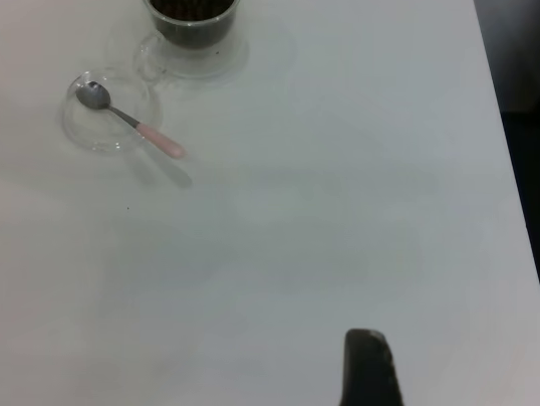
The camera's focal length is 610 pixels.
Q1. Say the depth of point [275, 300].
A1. 48 cm.

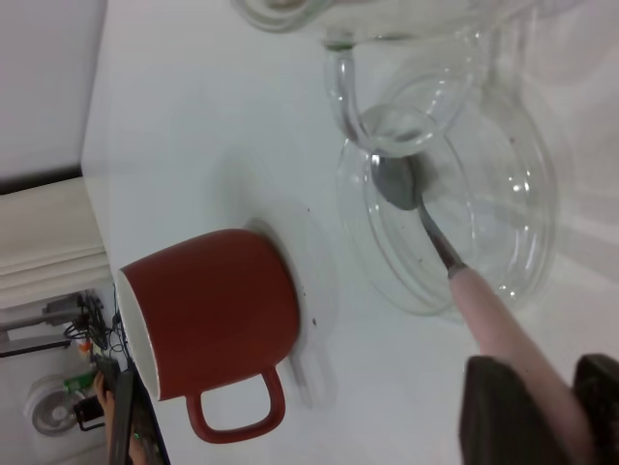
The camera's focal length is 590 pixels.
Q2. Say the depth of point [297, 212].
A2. 32 cm.

